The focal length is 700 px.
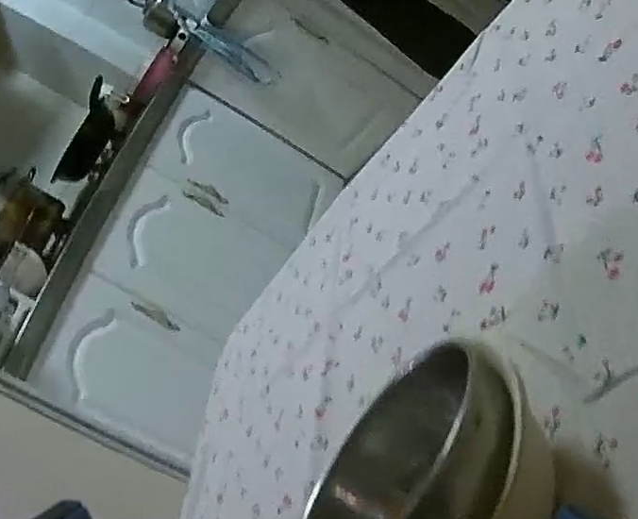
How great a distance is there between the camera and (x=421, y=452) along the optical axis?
227 mm

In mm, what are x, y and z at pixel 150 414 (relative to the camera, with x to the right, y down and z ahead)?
(-339, 306, 1366)

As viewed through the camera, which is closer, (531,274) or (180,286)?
(531,274)

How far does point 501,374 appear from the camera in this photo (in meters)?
0.198

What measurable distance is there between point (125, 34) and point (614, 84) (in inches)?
85.67

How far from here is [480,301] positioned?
318 millimetres

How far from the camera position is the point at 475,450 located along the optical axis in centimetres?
18.3

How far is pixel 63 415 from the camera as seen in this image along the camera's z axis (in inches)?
40.61

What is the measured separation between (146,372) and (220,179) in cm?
59.5

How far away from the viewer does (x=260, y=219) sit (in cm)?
181.2

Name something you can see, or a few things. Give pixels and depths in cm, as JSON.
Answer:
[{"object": "nested bowls", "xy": [424, 486], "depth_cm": 18.0}]

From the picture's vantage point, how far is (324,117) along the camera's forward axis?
6.356 ft

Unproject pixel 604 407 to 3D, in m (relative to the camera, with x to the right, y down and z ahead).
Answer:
(0.093, 0.046, 0.213)

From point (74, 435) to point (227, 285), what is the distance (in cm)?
67.5

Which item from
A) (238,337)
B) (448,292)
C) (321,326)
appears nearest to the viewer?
(448,292)

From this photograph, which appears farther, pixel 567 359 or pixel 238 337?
pixel 238 337

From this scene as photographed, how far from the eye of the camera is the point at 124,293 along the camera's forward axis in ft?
4.851

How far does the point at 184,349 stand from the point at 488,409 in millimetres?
1351
